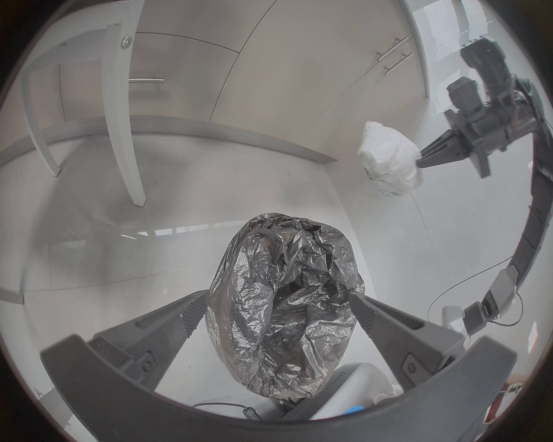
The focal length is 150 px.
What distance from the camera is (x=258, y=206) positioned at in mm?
526

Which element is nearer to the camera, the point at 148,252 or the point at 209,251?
the point at 148,252

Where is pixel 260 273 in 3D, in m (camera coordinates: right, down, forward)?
(-0.017, 0.056, 0.154)

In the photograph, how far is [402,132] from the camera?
57.9 centimetres

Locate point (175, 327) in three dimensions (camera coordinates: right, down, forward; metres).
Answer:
(-0.049, 0.051, 0.054)

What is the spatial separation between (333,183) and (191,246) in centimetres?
92.9

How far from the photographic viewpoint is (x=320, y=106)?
470mm

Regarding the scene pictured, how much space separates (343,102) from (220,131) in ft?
1.643

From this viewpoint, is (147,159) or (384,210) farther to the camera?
(384,210)

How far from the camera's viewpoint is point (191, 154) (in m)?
0.440

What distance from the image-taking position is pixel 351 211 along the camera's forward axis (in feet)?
2.933

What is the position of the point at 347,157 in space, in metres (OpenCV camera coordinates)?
(0.457, -0.409, 0.864)

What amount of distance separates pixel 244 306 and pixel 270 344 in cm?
10.6

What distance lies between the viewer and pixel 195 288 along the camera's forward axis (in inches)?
12.37

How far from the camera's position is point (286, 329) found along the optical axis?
7.43 inches

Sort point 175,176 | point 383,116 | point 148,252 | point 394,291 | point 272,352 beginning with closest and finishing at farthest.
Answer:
point 272,352 → point 148,252 → point 175,176 → point 383,116 → point 394,291

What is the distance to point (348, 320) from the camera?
175 millimetres

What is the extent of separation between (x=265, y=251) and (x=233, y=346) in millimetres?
106

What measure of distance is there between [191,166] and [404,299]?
118.8 centimetres

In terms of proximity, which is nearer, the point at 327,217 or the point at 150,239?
the point at 150,239

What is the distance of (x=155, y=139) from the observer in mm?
377

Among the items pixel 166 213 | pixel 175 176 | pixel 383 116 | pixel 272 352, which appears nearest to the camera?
pixel 272 352

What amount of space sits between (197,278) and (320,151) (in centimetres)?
82.4
